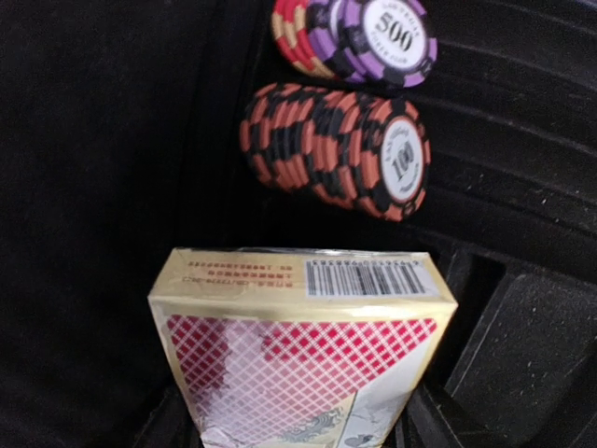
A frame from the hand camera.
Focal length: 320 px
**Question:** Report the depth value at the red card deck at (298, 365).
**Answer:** 65 mm

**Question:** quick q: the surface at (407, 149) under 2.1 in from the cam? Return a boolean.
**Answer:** false

